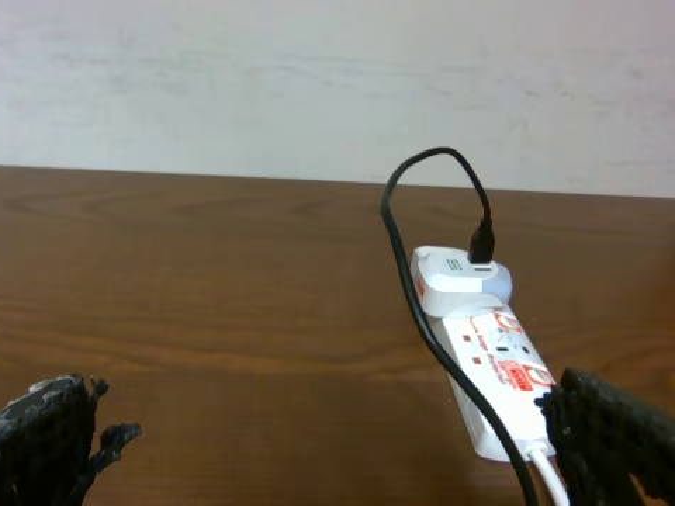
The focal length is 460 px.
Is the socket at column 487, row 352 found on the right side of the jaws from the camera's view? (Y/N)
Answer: Y
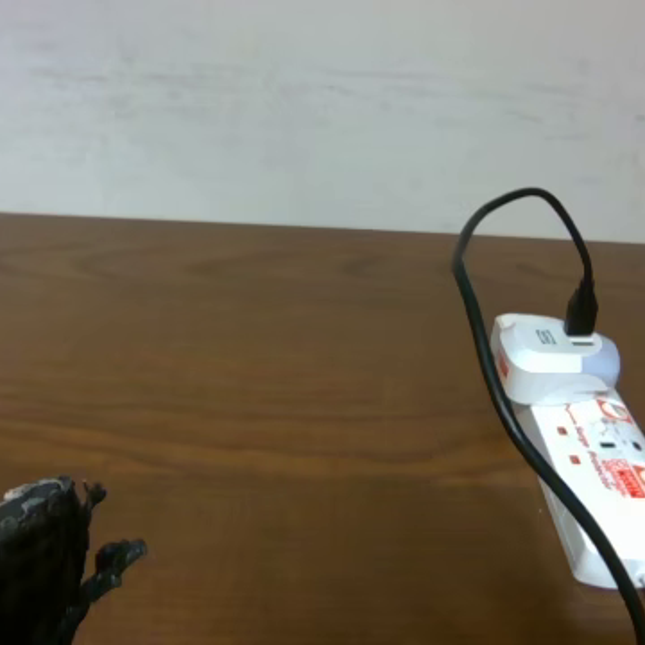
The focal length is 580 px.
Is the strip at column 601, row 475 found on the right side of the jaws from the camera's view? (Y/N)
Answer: Y
